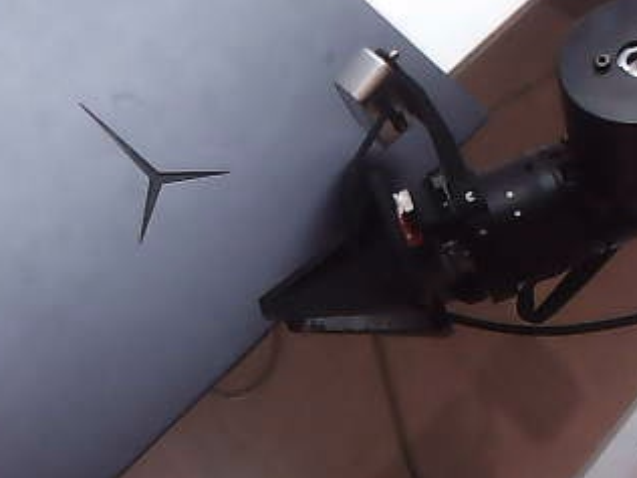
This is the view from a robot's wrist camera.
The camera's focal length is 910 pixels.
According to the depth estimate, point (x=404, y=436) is 1249 mm from the camera.
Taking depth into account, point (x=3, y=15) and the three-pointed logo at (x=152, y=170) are 118 mm apart.
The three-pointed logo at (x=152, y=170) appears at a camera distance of 474 mm.
